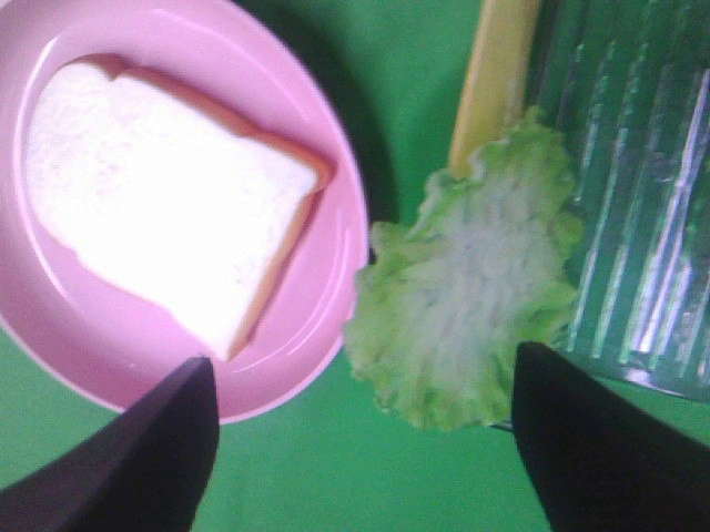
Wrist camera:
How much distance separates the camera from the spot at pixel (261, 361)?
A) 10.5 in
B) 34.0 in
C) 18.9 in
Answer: A
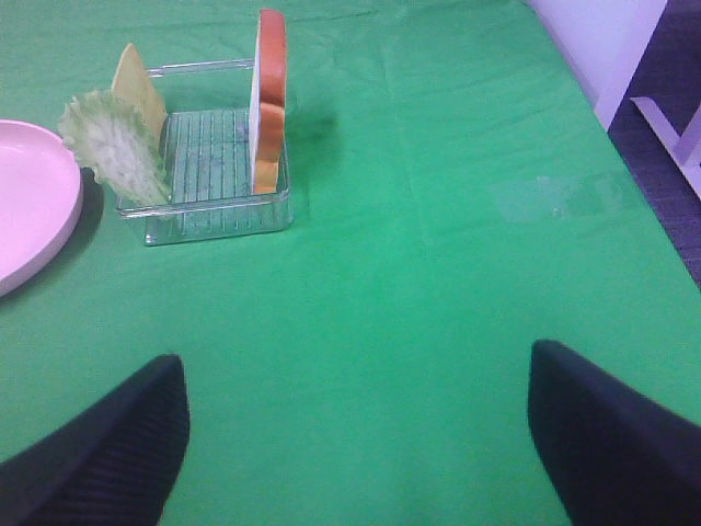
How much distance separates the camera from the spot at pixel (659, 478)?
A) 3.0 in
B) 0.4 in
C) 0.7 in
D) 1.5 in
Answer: A
